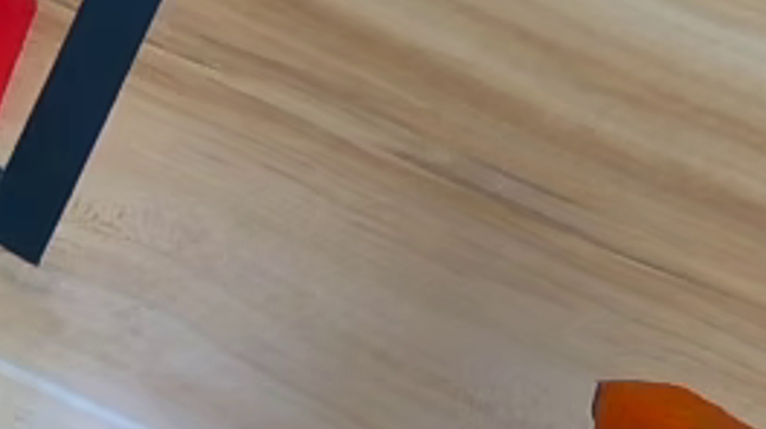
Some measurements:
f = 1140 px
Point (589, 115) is 0.0 inches above the table.
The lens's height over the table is 12.2 inches.
